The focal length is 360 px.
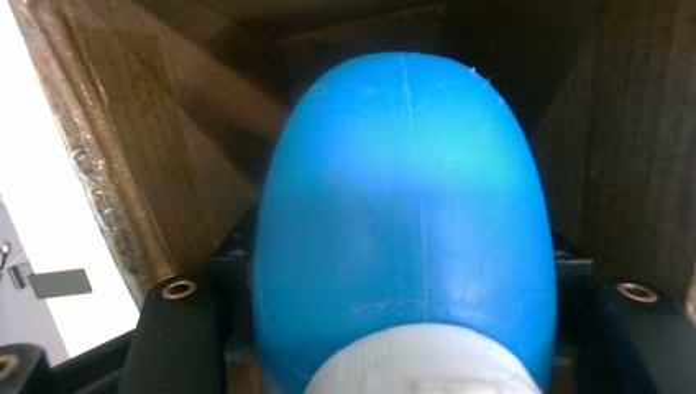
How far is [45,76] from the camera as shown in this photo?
2.11 inches

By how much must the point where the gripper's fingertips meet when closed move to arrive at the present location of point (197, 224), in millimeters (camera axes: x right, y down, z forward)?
(-43, -2, -35)

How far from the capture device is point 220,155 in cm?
10.6

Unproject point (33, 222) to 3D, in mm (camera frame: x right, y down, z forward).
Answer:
(-236, 19, 266)

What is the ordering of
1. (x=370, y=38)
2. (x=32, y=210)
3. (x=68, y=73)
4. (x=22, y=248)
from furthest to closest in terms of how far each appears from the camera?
1. (x=22, y=248)
2. (x=32, y=210)
3. (x=370, y=38)
4. (x=68, y=73)

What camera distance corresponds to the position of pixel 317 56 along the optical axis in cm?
20.4

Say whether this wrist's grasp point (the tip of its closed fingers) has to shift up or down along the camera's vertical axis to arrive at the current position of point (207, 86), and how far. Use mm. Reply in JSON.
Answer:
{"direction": "up", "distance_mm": 40}

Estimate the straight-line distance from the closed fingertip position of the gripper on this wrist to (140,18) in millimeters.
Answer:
80

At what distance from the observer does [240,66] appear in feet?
0.43

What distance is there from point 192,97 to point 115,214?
0.04 metres

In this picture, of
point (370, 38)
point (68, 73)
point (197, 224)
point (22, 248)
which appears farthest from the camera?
point (22, 248)

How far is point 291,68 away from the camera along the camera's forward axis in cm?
20.6

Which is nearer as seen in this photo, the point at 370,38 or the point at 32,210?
the point at 370,38

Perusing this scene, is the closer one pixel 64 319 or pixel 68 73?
pixel 68 73

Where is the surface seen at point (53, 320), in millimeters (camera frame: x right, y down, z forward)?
(-249, 104, 298)

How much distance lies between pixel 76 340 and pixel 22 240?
0.09m

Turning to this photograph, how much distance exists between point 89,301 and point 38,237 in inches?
2.43

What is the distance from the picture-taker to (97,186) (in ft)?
0.20

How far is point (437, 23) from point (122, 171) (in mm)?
182

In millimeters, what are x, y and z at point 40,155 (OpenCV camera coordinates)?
(-217, -30, 249)

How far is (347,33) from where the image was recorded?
20.0cm

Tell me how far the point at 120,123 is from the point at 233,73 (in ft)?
0.22

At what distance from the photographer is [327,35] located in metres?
0.20

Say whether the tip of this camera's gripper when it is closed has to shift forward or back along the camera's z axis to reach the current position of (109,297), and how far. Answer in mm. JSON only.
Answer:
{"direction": "forward", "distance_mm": 168}

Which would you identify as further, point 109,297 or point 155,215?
point 109,297

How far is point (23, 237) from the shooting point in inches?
10.60
